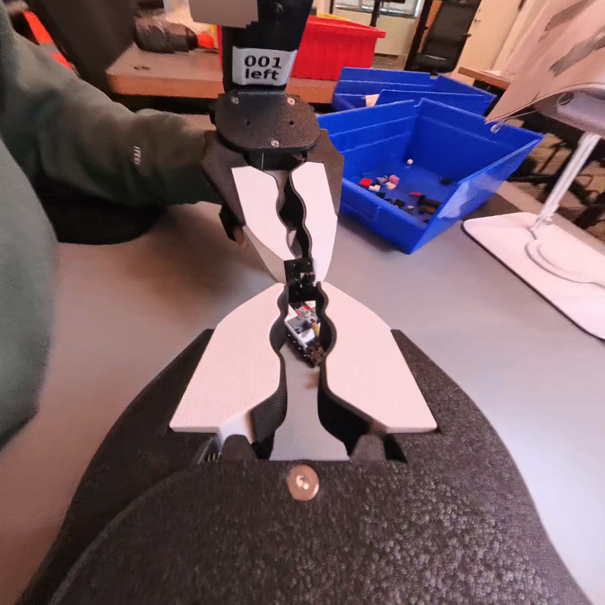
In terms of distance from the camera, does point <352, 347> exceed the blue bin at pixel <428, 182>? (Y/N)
N
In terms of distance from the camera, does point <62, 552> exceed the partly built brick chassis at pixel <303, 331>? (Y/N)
N
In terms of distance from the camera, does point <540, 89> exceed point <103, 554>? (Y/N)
Y
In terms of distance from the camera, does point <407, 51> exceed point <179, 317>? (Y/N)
Y
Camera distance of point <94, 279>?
~26.2 cm
